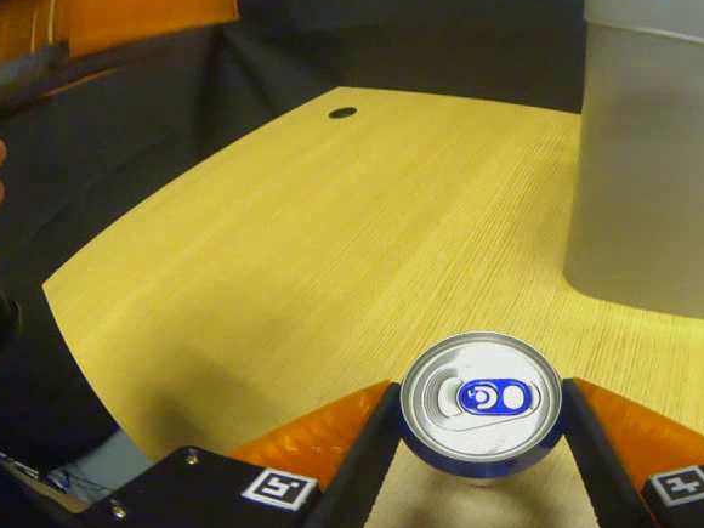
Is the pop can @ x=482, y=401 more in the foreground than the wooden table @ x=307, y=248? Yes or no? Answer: yes
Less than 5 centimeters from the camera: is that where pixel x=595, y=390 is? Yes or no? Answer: no
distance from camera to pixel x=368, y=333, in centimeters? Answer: 30.8 centimeters
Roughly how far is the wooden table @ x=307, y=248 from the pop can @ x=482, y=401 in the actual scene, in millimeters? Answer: 302 millimeters
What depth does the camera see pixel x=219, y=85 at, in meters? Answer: 0.786 meters
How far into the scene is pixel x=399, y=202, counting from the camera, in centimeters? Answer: 42.4 centimeters
